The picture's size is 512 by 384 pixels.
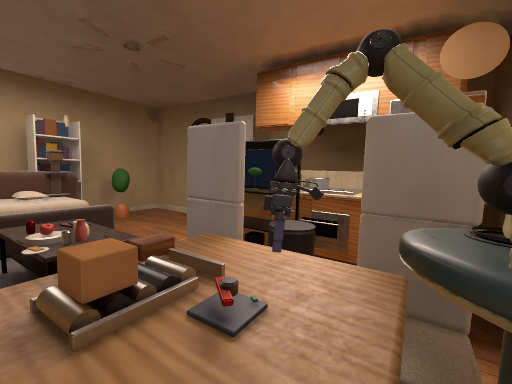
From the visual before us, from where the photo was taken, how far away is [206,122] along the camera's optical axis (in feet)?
18.858

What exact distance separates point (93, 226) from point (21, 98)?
11.892 feet

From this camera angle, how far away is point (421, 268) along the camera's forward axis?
0.419 metres

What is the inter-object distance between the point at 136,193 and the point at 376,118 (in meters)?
6.440

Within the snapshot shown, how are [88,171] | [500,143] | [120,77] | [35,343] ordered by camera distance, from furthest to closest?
[88,171], [120,77], [35,343], [500,143]

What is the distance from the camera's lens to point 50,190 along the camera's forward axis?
417.0 centimetres

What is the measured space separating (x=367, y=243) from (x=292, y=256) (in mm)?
386

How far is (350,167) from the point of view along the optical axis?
417.8cm

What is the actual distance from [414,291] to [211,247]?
90.9cm

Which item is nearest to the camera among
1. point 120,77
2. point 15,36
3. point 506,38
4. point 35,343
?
point 35,343

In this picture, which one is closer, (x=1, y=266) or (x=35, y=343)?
(x=35, y=343)

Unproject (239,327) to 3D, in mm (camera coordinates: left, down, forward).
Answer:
(37, 301, 556)

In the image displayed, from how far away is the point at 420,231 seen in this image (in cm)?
53.6

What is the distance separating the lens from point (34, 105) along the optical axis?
4632mm

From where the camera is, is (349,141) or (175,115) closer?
(349,141)

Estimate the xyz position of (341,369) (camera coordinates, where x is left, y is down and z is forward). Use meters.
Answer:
(-0.158, 0.328, 0.462)

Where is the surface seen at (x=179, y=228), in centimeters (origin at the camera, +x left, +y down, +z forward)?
(141.6, 67.6, 463.8)

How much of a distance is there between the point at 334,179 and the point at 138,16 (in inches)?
122.01

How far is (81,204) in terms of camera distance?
12.333 ft

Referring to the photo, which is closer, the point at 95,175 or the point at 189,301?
the point at 189,301

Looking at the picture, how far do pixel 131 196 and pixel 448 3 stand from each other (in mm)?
6623

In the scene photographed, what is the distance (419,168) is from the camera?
3.434 feet

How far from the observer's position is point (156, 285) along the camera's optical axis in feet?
2.246
